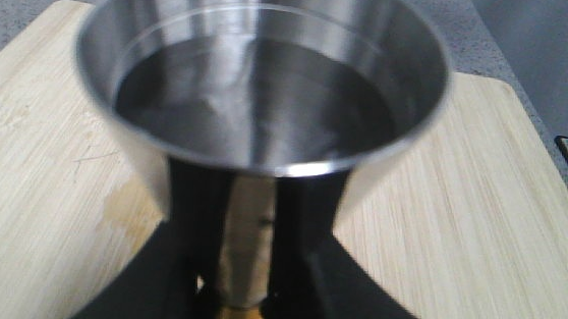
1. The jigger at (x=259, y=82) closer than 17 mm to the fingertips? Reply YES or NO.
NO.
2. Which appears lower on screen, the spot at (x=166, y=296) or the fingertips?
The spot at (x=166, y=296).
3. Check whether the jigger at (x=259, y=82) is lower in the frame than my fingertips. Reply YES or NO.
NO.
